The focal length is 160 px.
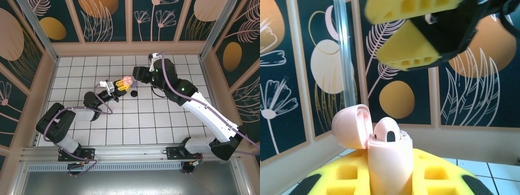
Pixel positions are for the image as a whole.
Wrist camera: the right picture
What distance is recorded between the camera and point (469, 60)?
0.622m

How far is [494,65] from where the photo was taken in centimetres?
59.3

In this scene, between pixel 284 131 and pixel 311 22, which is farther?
pixel 311 22

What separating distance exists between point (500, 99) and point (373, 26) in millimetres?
622

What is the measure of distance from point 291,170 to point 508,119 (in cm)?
80.9

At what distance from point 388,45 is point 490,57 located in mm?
577

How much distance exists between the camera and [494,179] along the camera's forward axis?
1.580ft

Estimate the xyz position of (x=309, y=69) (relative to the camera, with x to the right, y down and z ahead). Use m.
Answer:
(-0.319, -0.116, 0.638)

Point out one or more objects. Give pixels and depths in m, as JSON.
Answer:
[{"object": "pink earbud", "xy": [387, 132], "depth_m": 0.069}, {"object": "pink charging case", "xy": [390, 162], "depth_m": 0.062}]

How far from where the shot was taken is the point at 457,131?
0.673 meters

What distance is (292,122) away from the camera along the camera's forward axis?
22.17 inches

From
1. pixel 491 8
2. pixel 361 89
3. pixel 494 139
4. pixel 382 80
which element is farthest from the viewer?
pixel 361 89

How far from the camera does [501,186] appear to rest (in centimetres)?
45.0

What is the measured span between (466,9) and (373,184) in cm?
14.5

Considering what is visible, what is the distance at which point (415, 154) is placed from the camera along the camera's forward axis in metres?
0.079

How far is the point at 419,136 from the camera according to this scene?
2.428 ft

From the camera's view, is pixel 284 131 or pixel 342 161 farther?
pixel 284 131

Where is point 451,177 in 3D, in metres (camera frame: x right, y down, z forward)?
(0.024, 0.030, 0.062)
